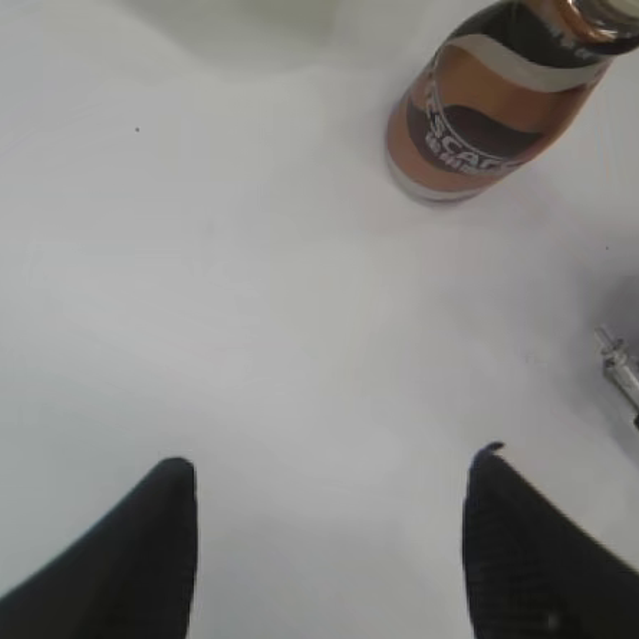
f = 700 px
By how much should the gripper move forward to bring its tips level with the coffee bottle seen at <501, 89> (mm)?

155

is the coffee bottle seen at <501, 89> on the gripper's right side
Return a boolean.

True

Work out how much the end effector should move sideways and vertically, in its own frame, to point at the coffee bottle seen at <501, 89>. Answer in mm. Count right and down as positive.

[59, -59]

